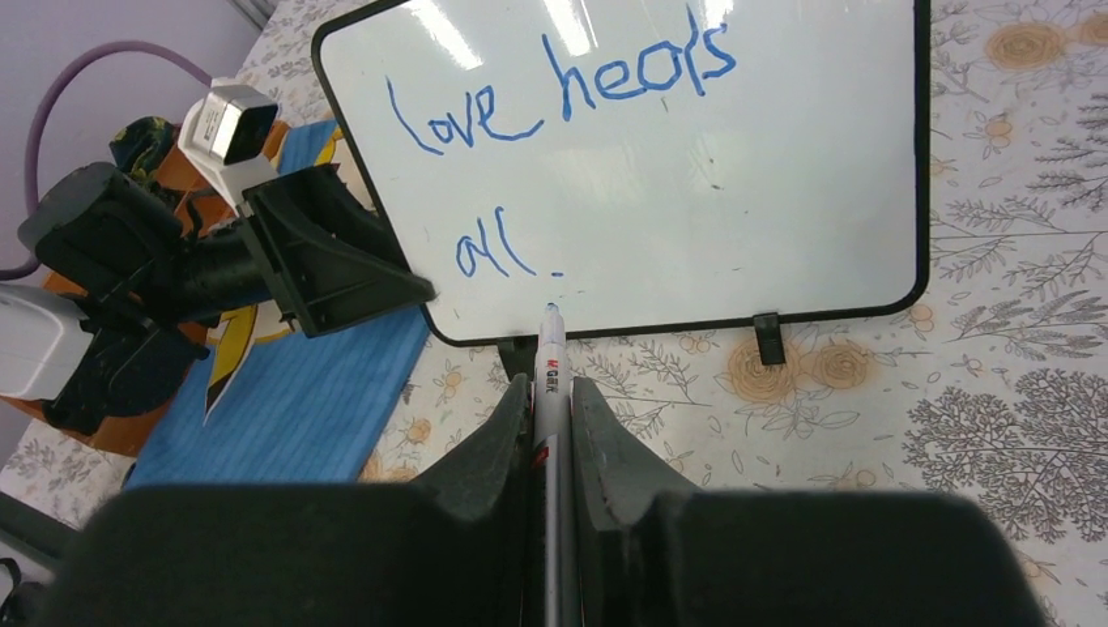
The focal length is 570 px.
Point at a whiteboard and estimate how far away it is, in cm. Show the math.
Location: (640, 160)
Edge pixels: (362, 171), (924, 171)
Size in pixels = 924 − 362 = 562 px
True size ≈ 30.0 cm
Depth = focal length × true size ÷ size in pixels = 570 × 30.0 ÷ 562 = 30.4 cm
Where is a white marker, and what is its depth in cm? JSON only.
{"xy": [555, 508], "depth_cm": 10.8}
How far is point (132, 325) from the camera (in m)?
0.364
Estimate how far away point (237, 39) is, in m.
0.809
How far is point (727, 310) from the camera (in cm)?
31.4
